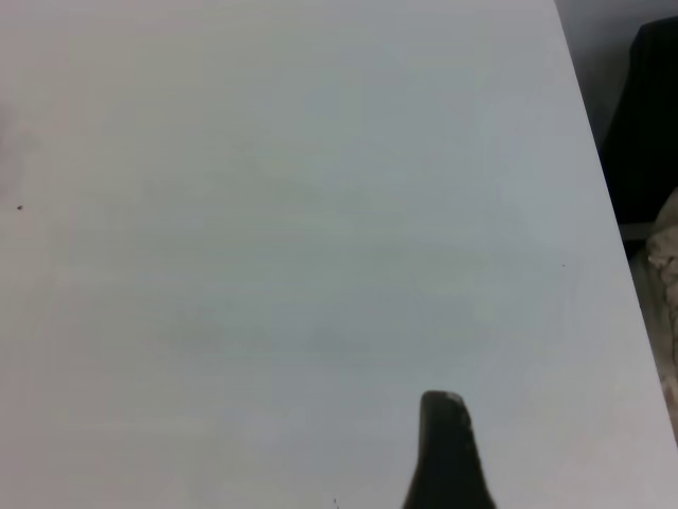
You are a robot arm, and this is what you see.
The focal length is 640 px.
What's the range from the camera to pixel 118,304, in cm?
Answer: approximately 50.3 cm
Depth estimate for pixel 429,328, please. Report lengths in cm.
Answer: approximately 50.7 cm
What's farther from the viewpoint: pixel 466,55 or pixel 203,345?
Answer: pixel 466,55
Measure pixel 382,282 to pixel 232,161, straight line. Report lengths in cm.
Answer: approximately 17.6 cm
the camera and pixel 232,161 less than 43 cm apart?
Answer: no
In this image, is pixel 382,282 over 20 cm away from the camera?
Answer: yes
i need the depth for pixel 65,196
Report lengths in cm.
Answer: approximately 54.8 cm
